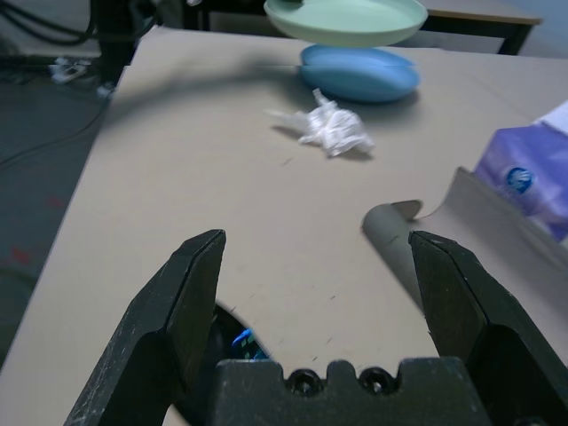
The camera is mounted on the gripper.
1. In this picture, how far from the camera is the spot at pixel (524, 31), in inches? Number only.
46.4
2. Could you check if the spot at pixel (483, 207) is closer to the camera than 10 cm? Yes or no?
no
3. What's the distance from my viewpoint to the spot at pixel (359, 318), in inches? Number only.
8.6
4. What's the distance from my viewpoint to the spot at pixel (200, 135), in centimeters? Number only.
35.6
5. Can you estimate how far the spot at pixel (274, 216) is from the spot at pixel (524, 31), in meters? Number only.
1.368
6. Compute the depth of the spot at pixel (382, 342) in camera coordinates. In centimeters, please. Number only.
20.9
